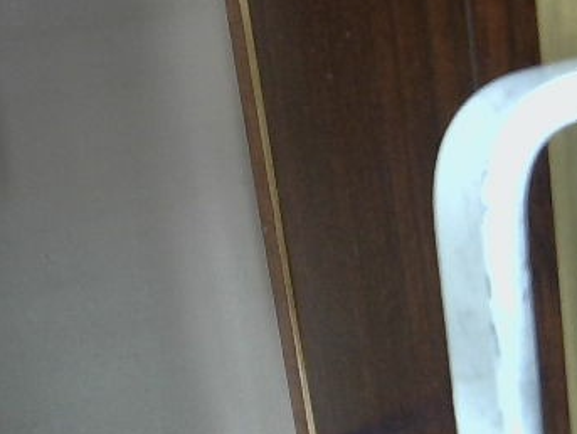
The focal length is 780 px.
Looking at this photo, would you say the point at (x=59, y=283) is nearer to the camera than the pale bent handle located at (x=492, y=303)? No.
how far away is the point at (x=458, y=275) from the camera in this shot 4.7 in.
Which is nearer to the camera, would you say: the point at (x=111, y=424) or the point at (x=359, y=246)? The point at (x=359, y=246).
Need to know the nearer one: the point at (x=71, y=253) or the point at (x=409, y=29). The point at (x=409, y=29).
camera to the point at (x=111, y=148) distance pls 9.6 in.
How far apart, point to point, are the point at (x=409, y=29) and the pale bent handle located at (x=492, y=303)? 3.2 in.
